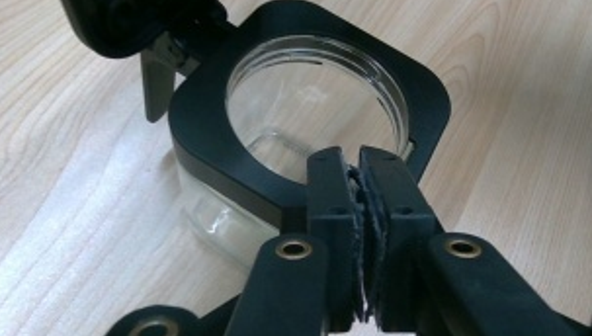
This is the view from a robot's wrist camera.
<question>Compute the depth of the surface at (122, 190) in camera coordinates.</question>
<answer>~7.7 in</answer>
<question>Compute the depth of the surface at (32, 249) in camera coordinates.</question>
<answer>~7.0 in</answer>
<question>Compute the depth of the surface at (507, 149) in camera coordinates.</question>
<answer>~9.5 in</answer>
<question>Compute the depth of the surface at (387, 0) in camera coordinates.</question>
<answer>~11.3 in</answer>
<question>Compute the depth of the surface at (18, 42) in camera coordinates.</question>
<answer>~8.9 in</answer>
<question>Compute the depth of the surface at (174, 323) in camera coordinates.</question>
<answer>~2.5 in</answer>
